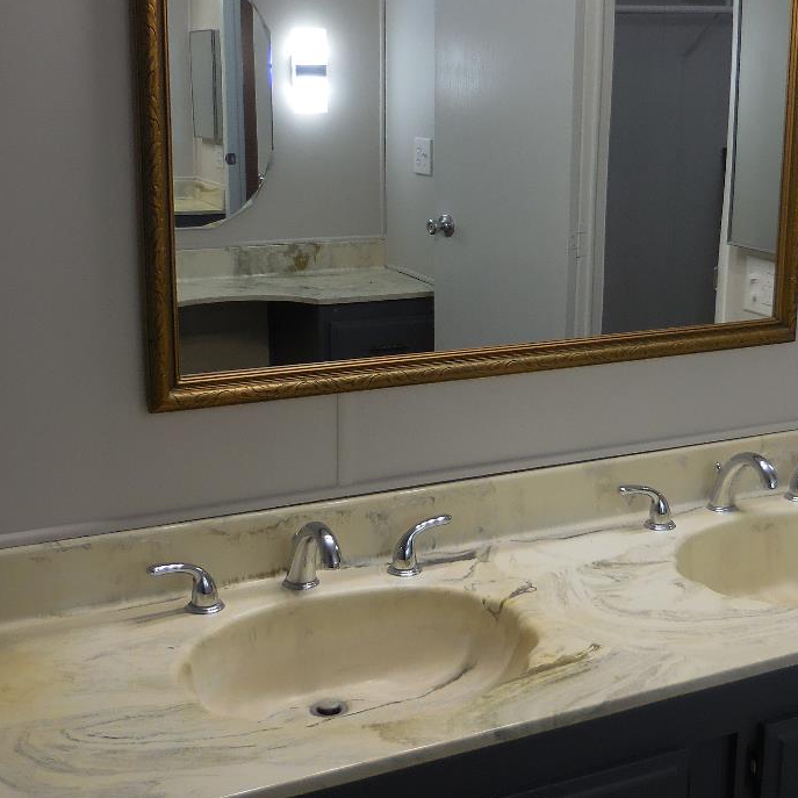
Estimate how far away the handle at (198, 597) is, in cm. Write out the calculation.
Edge pixels: (165, 562), (218, 613)
Real size ≈ 9.5 cm
Size in pixels = sqrt((218 - 165)^2 + (613 - 562)^2) = 74 px
Focal length ≈ 1260 px
Depth = focal length * real size / size in pixels = 1260 * 9.5 / 74 = 161.8 cm
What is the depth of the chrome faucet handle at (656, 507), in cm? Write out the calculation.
Edge pixels: (633, 483), (671, 531)
Real size ≈ 9.5 cm
Size in pixels = sqrt((671 - 633)^2 + (531 - 483)^2) = 61 px
Depth = focal length * real size / size in pixels = 1260 * 9.5 / 61 = 196.2 cm
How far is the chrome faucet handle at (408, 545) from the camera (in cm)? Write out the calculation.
Edge pixels: (441, 514), (399, 577)
Real size ≈ 10.8 cm
Size in pixels = sqrt((441 - 399)^2 + (577 - 514)^2) = 76 px
Depth = focal length * real size / size in pixels = 1260 * 10.8 / 76 = 179.1 cm
